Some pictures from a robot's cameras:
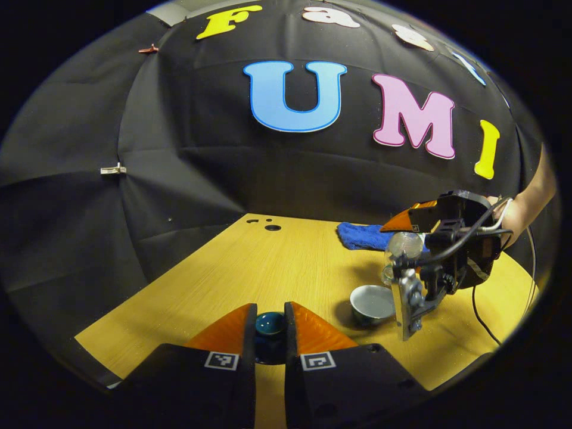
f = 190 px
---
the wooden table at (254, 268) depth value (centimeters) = 37.3
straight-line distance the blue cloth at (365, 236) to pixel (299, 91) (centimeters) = 54.7
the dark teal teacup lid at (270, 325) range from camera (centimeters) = 10.9
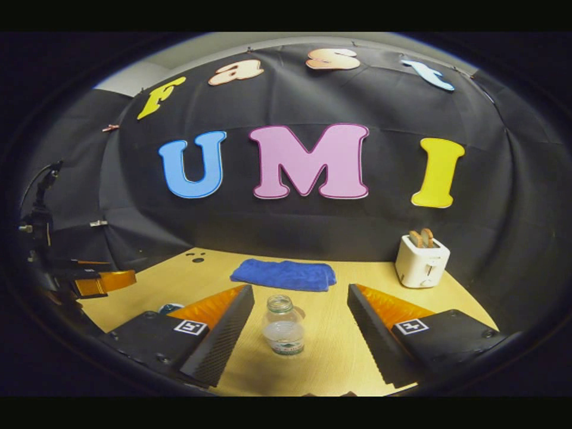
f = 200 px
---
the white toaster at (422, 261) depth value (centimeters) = 43.7
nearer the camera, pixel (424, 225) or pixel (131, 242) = pixel (424, 225)
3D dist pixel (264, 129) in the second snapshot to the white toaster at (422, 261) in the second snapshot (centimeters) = 67.4
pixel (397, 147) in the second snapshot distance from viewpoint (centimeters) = 53.5
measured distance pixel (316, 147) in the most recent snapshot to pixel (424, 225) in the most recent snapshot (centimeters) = 49.3
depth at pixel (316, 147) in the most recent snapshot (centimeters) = 59.7
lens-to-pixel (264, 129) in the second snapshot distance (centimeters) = 60.9
